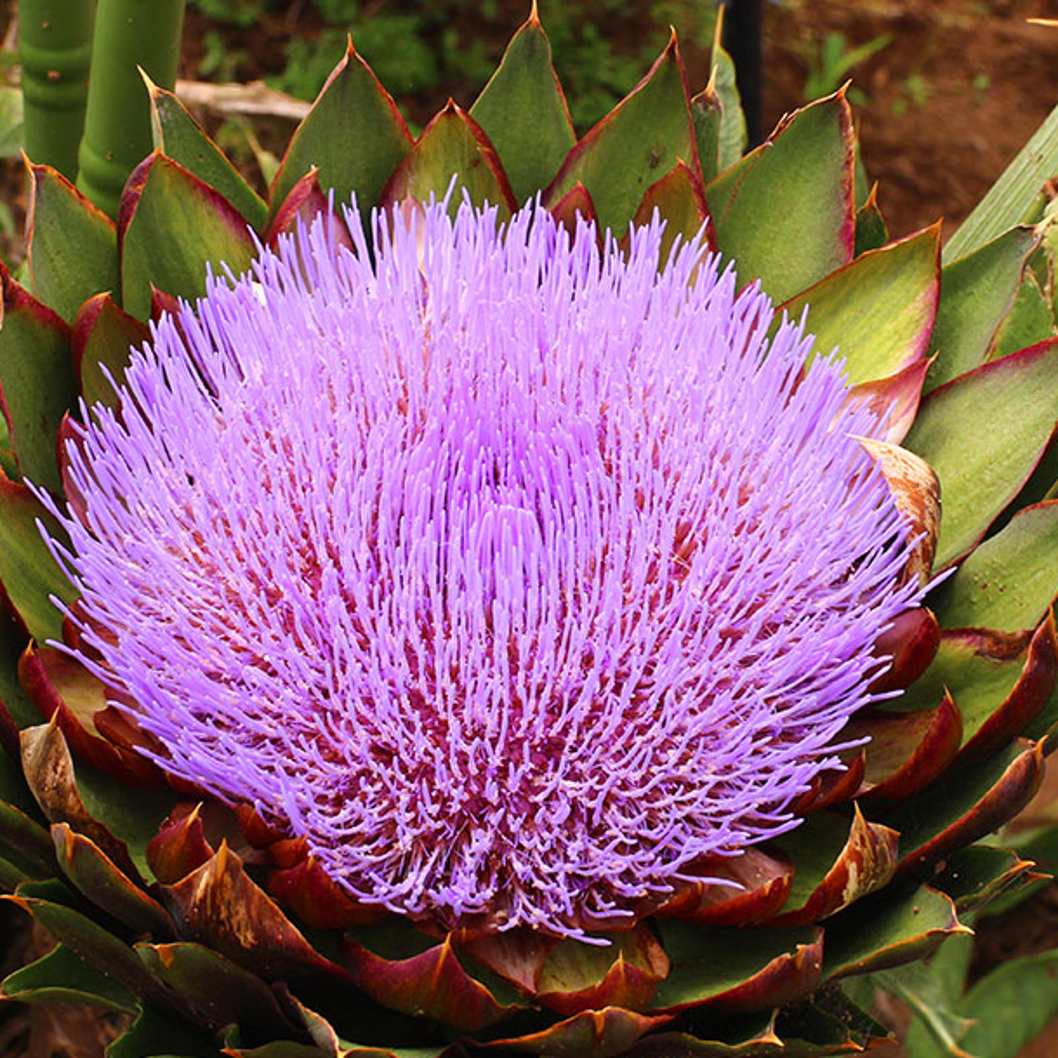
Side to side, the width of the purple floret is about 8.5 centimetres.
